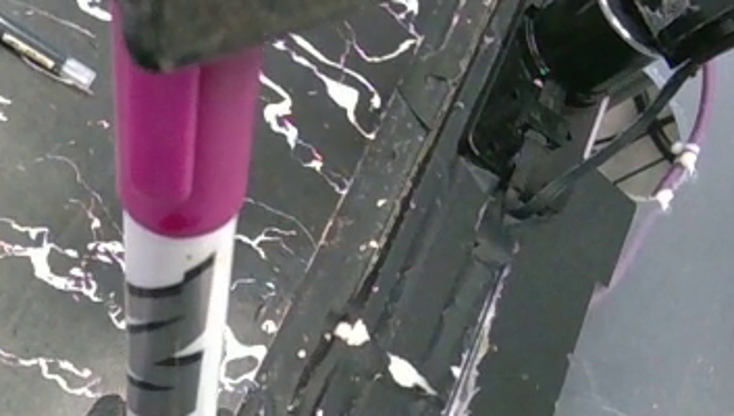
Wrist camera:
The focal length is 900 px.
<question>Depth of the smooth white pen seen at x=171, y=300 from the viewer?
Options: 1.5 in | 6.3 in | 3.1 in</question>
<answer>3.1 in</answer>
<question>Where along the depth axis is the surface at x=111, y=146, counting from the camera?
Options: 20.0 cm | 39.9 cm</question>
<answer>39.9 cm</answer>
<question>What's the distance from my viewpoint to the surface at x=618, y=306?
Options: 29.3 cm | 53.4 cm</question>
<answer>53.4 cm</answer>
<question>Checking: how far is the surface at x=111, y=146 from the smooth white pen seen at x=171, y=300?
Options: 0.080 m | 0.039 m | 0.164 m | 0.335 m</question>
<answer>0.335 m</answer>
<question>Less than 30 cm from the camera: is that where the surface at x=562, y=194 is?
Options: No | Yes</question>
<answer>No</answer>
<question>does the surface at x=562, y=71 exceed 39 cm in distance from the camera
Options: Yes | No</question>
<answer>Yes</answer>
